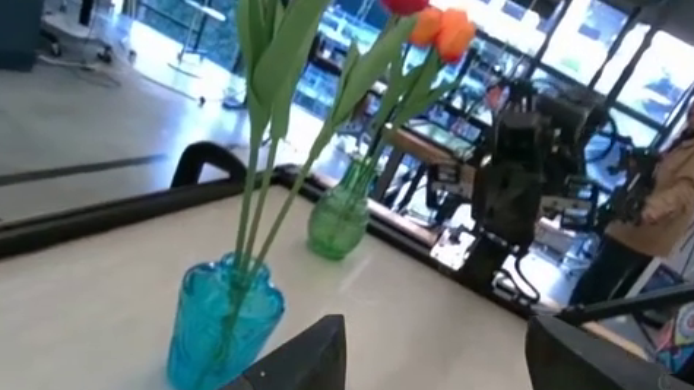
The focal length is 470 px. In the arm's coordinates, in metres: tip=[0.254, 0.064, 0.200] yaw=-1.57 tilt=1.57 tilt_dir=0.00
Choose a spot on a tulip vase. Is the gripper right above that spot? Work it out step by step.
Tulip vase: pixel (221, 325)
Going straight down, the gripper lands: below the image
Gap right in the image ≈ -0.069 m
Gap up in the image ≈ 0.171 m
Image right, in the arm's axes = (cos(yaw), sin(yaw)) = (cos(-1.57), sin(-1.57)) = (0.001, -1.000)
Image up, in the arm's axes = (-sin(yaw), cos(yaw)) = (1.000, 0.001)
Move = gap right × image right + gap up × image up = -0.069 × (0.001, -1.000) + 0.171 × (1.000, 0.001) = (0.171, 0.069) m
Target = tip + move = (0.254, 0.064) + (0.171, 0.069) = (0.425, 0.133) m
Length of the move = √(0.171² + 0.069²) = 0.184 m
Lined up (within 0.02 m)? 0.184 ≥ 0.02, so no
